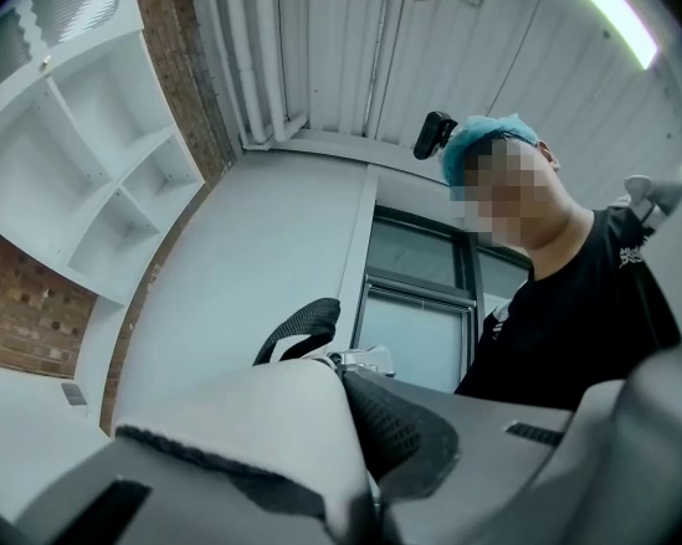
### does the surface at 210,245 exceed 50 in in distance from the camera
no

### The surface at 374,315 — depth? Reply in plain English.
Roughly 47 in from the viewpoint.

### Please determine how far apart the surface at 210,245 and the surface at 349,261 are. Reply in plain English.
approx 31 in

